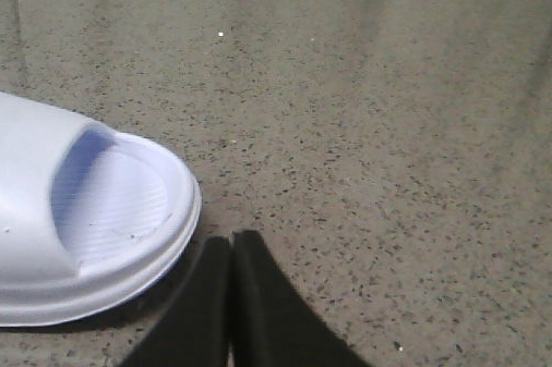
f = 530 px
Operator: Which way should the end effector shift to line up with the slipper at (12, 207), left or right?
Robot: left
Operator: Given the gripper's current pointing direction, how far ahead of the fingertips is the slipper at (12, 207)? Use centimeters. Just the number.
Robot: 4.3
